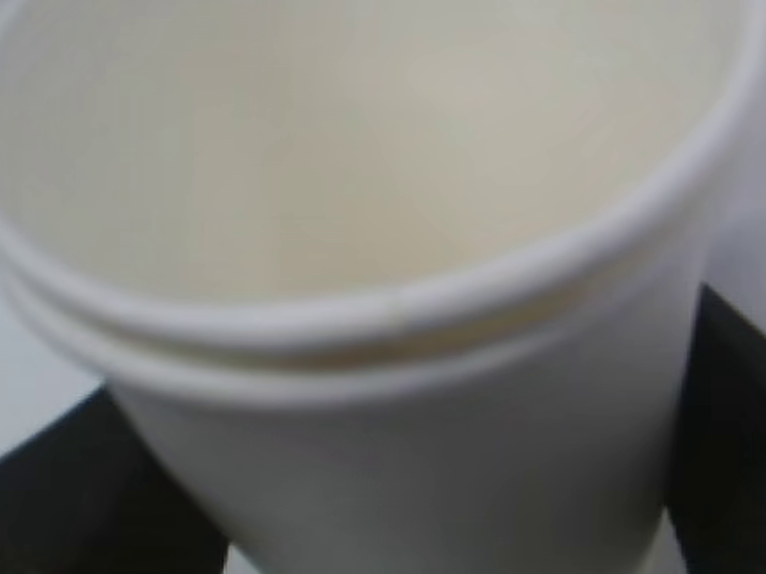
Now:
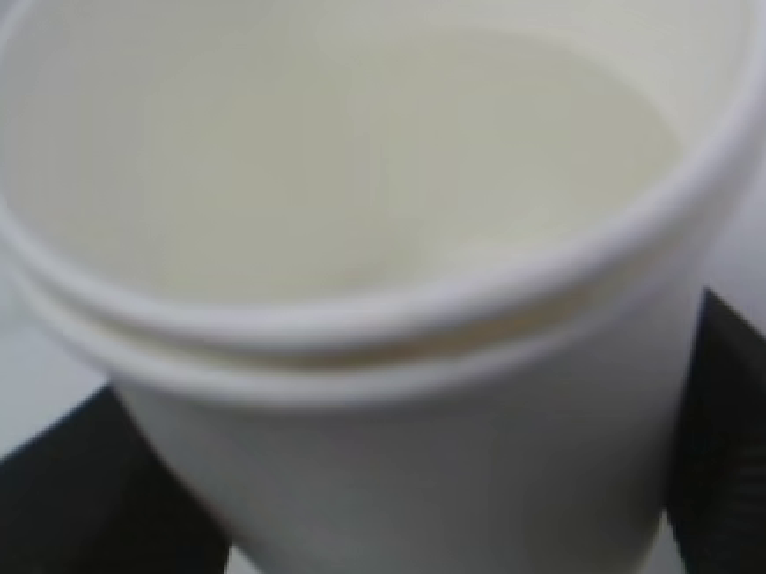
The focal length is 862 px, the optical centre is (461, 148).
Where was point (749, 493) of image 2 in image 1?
on the gripper
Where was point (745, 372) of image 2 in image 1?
on the gripper
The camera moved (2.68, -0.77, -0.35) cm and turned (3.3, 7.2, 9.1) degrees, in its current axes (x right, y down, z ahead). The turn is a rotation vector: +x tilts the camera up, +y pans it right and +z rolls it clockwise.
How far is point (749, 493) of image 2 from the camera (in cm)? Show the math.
Same point in image 1: it moves with the camera, so can't triangulate
Depth by eye ≈ 8.8 cm
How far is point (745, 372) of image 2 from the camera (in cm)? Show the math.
Same point in image 1: it moves with the camera, so can't triangulate
Depth by eye ≈ 8.9 cm
